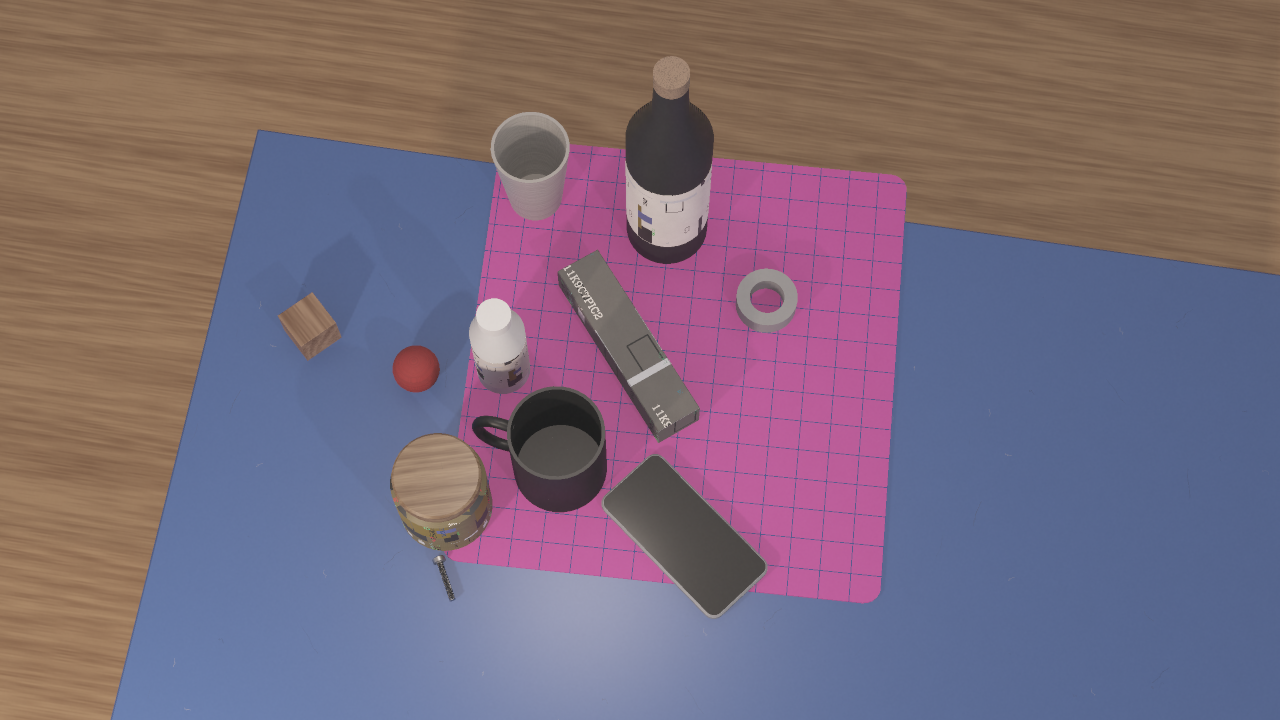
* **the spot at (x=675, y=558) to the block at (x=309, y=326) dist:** 1.3 ft.
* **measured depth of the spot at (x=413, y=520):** 5.6 ft.
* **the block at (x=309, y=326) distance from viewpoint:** 5.9 ft.
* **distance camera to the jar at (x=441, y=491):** 5.5 ft.
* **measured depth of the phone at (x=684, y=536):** 5.8 ft.
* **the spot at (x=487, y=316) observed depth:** 5.6 ft.
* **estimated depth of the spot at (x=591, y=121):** 8.8 ft.
